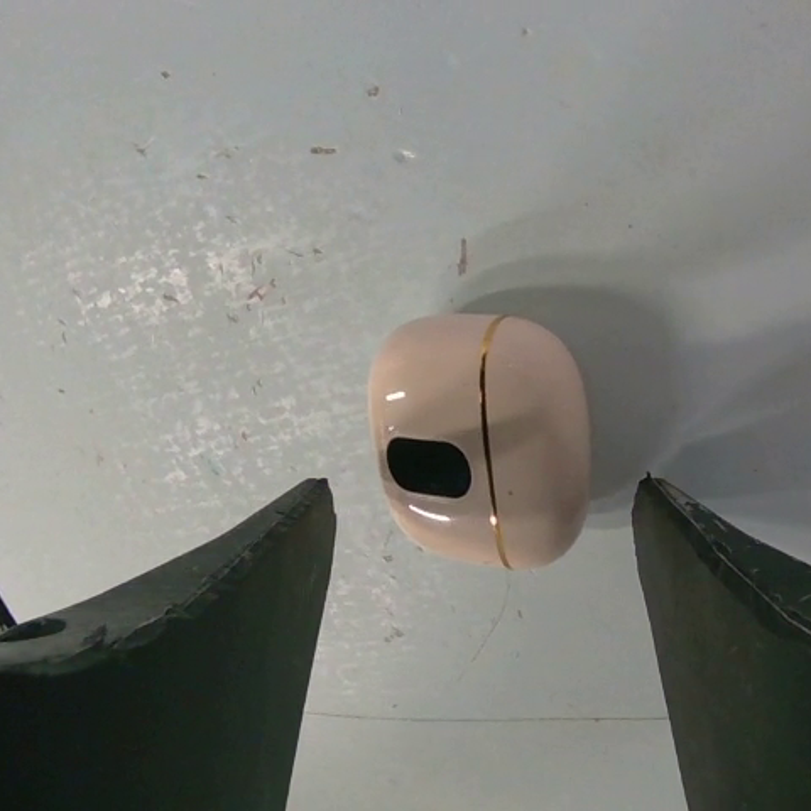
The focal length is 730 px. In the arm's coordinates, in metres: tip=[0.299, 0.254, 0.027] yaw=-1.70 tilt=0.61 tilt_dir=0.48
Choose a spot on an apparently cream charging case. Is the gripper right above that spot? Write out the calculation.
Apparently cream charging case: at (477, 387)
Going straight down, the gripper lands at: (483, 492)
Error right in the image ≈ 0.003 m
Error up in the image ≈ 0.027 m
Image right, in the arm's axes = (cos(yaw), sin(yaw)) = (cos(-1.70), sin(-1.70)) = (-0.129, -0.992)
Image up, in the arm's axes = (-sin(yaw), cos(yaw)) = (0.992, -0.129)
Move = error right × image right + error up × image up = 0.003 × (-0.129, -0.992) + 0.027 × (0.992, -0.129) = (0.026, -0.006) m
Target = tip + move = (0.299, 0.254) + (0.026, -0.006) = (0.325, 0.248) m
Distance to move = √(0.026² + (-0.006)²) = 0.027 m
Lined up (within 0.02 m)? 0.027 ≥ 0.02, so no
